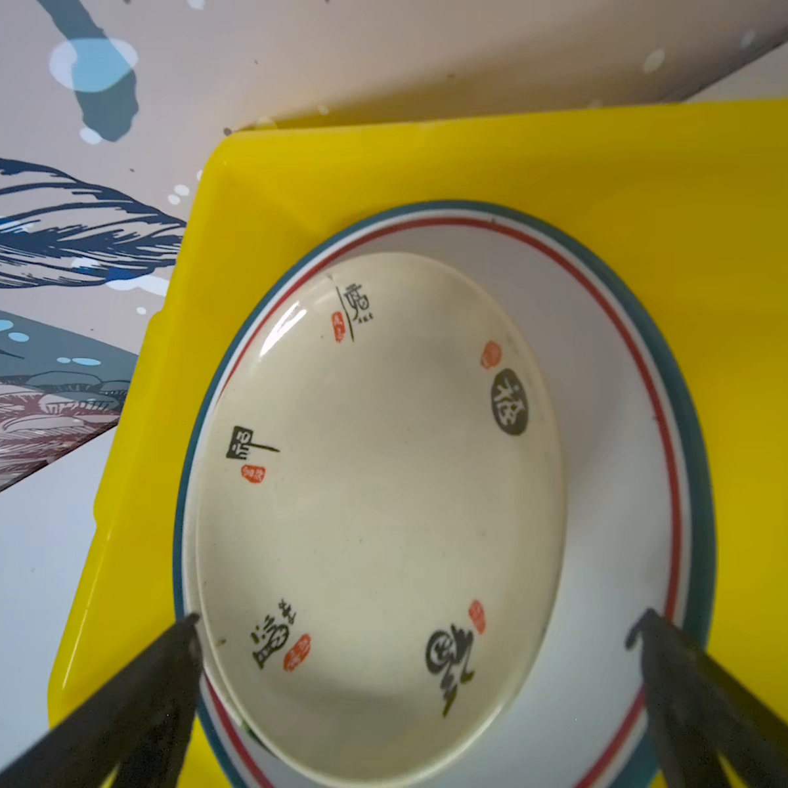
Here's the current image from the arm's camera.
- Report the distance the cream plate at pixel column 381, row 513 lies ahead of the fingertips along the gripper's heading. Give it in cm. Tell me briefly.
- 5.2 cm forward.
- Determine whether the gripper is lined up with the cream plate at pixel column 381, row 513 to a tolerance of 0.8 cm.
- Nope.
